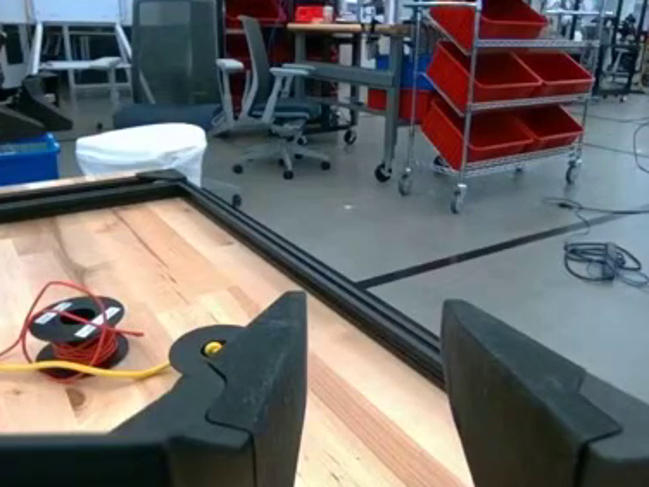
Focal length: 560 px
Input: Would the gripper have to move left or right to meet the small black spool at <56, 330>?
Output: Left
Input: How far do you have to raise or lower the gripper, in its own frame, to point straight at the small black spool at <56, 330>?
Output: Down 15.7 cm
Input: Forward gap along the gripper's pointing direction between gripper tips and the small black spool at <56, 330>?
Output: 25.3 cm
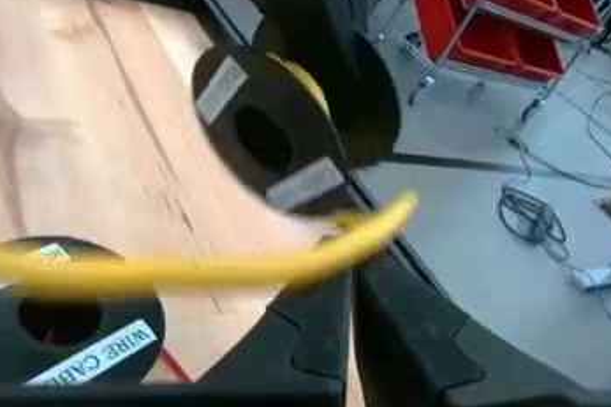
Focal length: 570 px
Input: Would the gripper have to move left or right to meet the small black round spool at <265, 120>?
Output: Left
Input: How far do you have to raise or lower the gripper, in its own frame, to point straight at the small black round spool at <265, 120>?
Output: Up 0.7 cm
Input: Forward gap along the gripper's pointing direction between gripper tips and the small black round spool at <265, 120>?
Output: 7.6 cm
